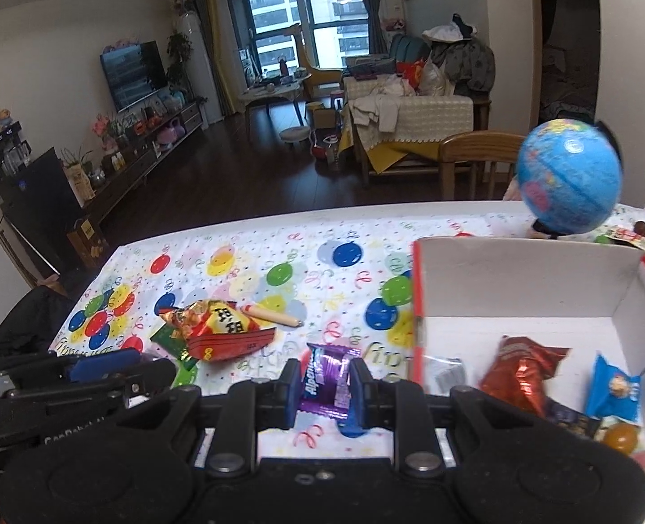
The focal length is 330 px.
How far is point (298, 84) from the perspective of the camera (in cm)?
320.8

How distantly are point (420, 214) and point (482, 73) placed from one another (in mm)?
1606

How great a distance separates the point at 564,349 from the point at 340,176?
7.097ft

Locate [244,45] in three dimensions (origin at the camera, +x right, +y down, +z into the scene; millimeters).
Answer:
(-1137, -3181, 4048)

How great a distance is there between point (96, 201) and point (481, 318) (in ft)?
8.84

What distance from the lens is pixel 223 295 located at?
447mm

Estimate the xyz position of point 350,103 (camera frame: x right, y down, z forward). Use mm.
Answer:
(154, -895, 1731)

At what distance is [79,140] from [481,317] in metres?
3.24

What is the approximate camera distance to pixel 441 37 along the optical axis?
156.5cm

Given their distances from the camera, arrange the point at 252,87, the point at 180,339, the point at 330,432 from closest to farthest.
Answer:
the point at 330,432 < the point at 180,339 < the point at 252,87

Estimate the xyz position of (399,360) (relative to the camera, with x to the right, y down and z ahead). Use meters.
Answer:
(0.079, 0.100, 0.326)

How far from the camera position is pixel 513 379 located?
0.24 m

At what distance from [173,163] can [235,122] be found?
1.17 metres

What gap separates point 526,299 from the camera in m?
0.32

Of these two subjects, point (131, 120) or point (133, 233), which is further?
point (131, 120)

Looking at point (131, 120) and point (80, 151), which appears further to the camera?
point (131, 120)

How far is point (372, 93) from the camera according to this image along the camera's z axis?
1992 mm

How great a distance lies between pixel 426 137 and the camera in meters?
1.77

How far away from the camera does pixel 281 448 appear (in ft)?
0.90

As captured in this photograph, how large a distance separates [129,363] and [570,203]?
0.42 m

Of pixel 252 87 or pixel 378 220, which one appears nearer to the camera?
pixel 378 220

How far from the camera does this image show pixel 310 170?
245.5cm

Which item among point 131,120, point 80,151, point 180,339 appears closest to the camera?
point 180,339
